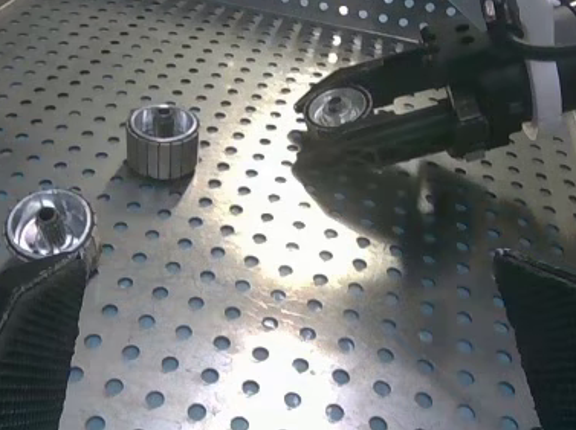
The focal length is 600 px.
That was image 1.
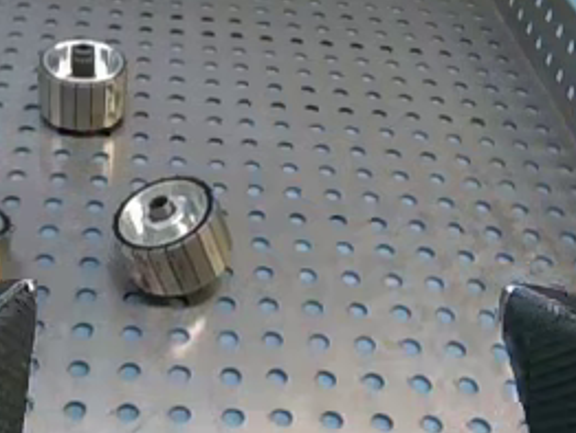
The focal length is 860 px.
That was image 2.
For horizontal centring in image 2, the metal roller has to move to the right.
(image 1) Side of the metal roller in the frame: left.
